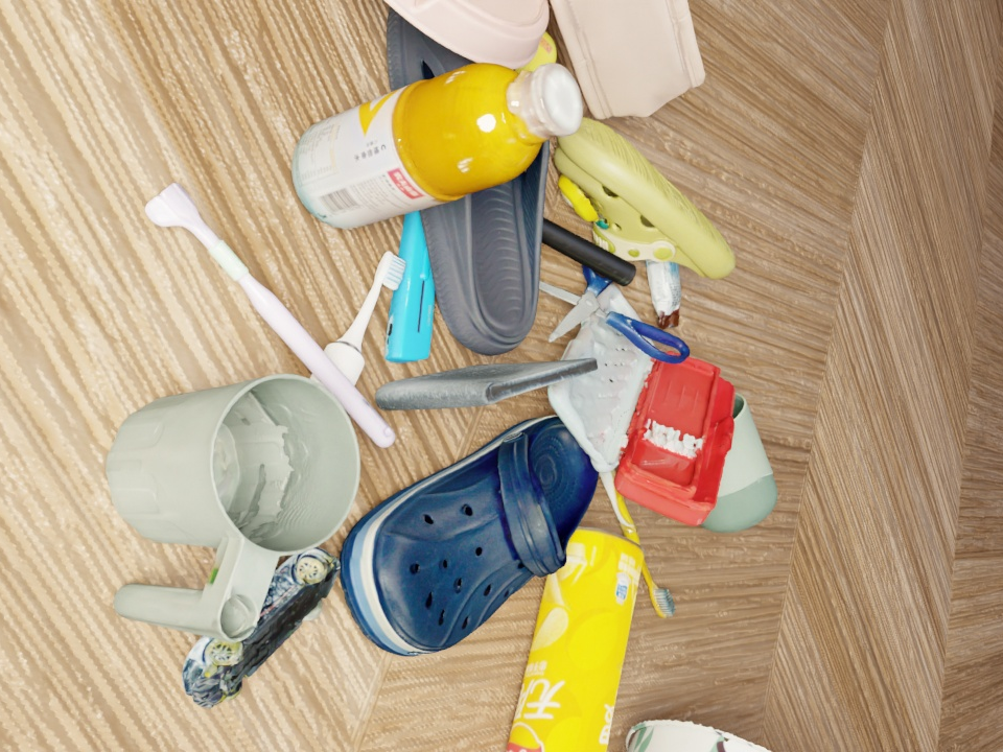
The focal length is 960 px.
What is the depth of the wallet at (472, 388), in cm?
62.8
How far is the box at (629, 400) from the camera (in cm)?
75.1
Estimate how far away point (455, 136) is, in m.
0.506
